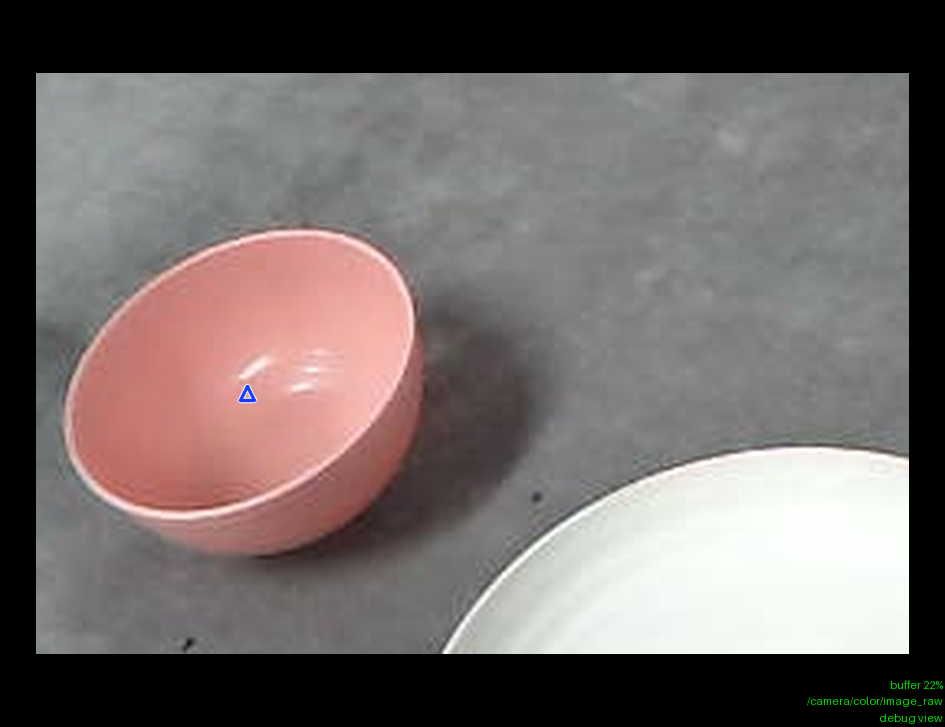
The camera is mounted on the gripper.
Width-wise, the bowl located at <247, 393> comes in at 4.7 inches.
